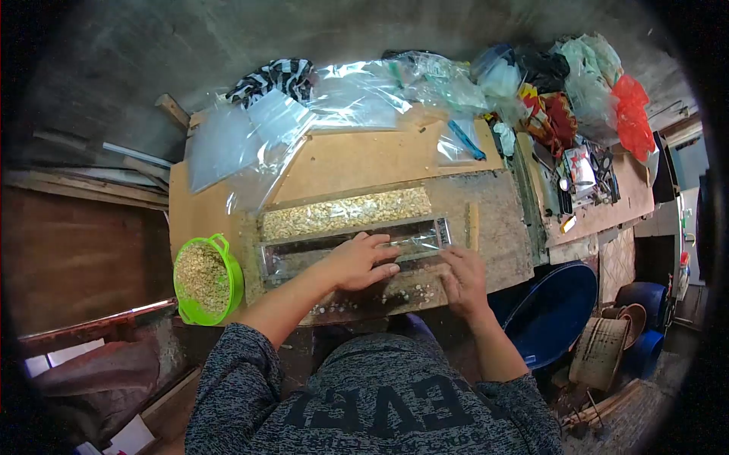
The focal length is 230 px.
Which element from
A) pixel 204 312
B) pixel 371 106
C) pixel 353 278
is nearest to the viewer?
pixel 353 278

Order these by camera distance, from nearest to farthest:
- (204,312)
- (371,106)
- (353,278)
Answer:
(353,278), (204,312), (371,106)

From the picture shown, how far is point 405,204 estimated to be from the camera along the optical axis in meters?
0.487

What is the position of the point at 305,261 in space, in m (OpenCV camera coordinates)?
(-0.120, 0.080, 0.534)

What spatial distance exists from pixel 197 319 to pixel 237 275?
0.169 m

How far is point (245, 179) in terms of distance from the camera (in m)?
0.570

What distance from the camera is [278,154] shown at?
56.8cm

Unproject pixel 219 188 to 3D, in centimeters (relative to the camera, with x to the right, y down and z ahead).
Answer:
(-38.6, -10.9, 56.7)

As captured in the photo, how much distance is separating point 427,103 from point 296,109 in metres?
0.367

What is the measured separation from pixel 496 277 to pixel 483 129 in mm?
413

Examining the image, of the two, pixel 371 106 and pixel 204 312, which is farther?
pixel 371 106

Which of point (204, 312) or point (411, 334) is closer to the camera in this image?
point (204, 312)

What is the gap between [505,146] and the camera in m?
0.566

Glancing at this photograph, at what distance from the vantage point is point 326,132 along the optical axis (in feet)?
1.898

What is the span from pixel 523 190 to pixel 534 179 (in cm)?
5.2

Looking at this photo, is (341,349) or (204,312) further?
(204,312)

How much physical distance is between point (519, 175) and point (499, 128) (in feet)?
0.496

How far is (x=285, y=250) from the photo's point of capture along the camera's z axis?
0.531 m

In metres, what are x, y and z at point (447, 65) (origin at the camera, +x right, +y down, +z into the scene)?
(0.288, -0.520, 0.577)

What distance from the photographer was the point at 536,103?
0.426 metres

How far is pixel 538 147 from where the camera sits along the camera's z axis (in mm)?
511

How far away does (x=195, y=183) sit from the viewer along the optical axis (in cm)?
56.6

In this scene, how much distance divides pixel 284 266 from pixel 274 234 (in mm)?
81
